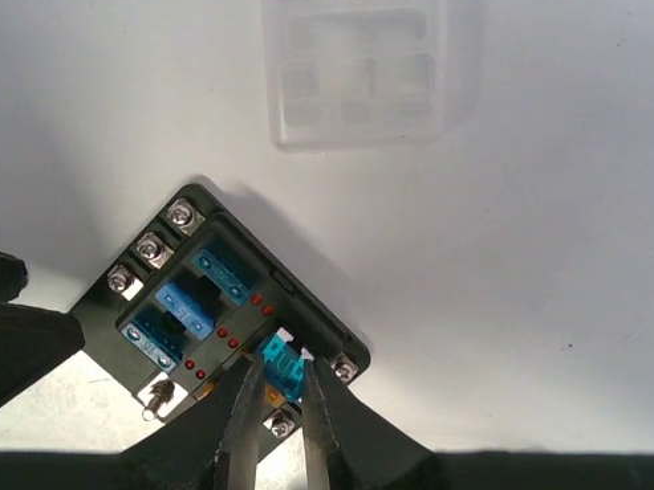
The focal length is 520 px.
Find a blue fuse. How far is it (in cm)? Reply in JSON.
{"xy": [171, 297], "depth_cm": 16.3}
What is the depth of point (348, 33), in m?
0.154
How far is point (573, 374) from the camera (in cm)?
18.0
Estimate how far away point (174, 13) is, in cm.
15.5
